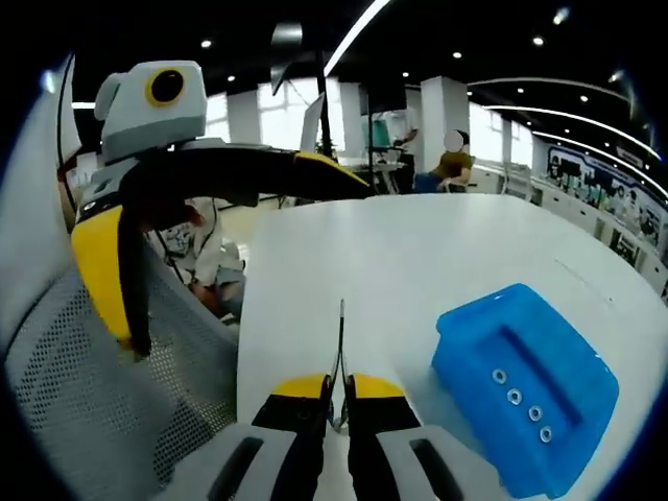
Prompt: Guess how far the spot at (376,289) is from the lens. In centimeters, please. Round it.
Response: 27 centimeters

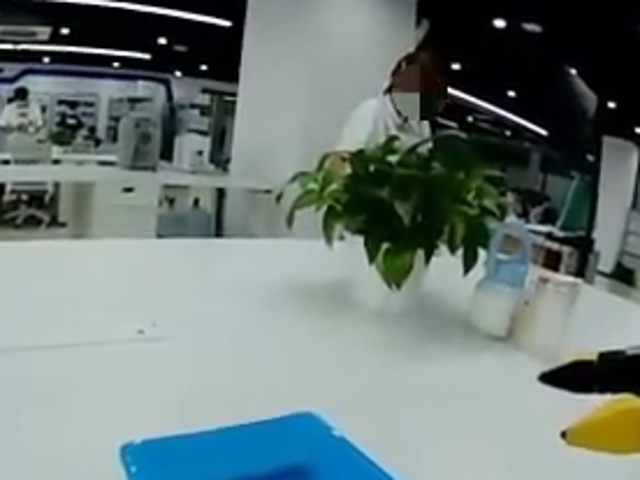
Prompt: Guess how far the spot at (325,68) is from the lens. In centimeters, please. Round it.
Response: 309 centimeters

